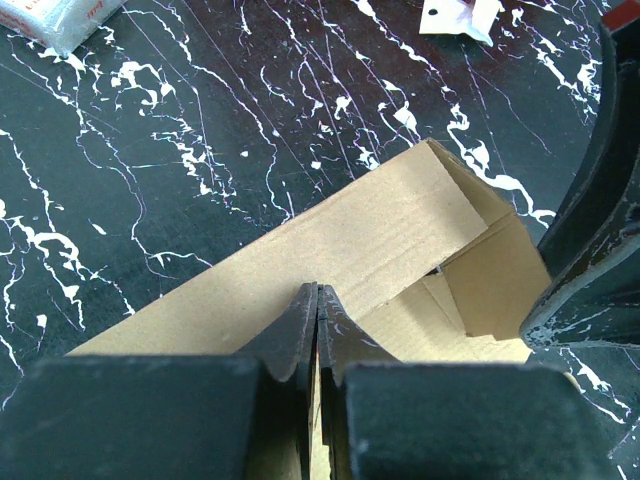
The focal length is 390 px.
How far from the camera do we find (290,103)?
0.280 meters

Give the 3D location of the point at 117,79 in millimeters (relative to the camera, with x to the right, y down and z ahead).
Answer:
(-141, -114, 267)

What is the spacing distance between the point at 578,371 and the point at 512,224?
14.4 centimetres

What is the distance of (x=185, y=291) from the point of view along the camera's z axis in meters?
0.143

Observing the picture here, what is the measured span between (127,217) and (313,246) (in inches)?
5.69

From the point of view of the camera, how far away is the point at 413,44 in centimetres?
31.1

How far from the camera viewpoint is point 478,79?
0.309 m

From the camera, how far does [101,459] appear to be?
2.9cm

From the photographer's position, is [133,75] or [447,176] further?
[133,75]

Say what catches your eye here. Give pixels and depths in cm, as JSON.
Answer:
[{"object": "box", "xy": [370, 240], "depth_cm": 16.2}]

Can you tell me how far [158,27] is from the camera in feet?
0.932

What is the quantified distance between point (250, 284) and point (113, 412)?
0.384ft

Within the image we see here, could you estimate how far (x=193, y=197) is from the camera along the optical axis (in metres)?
0.250

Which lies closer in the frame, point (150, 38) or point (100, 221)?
point (100, 221)

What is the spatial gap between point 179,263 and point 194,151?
3.03 inches

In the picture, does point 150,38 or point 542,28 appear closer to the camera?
point 150,38

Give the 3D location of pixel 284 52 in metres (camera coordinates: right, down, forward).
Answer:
(-0.028, -0.144, 0.292)

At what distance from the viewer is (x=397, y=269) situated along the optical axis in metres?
0.160
